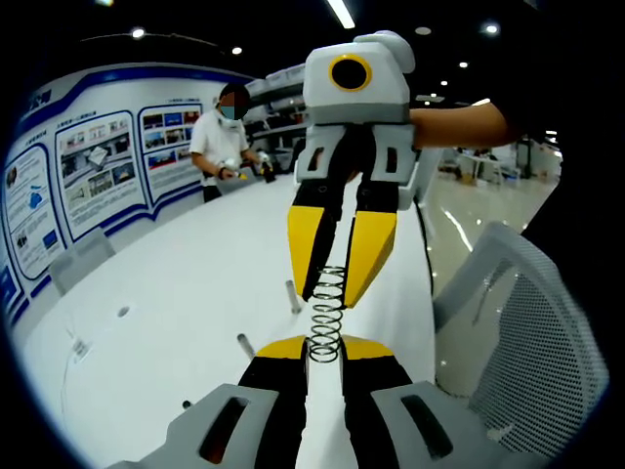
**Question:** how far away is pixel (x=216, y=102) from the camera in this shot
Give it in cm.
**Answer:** approx. 213.8 centimeters

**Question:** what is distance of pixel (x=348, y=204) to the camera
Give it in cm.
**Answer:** approx. 78.4 centimeters

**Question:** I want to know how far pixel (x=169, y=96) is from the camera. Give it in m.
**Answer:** approx. 1.457 meters

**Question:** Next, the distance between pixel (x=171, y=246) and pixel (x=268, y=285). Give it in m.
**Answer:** approx. 0.492 meters

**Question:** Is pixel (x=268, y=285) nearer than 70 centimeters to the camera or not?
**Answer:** yes

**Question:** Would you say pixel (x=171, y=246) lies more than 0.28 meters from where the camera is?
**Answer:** yes

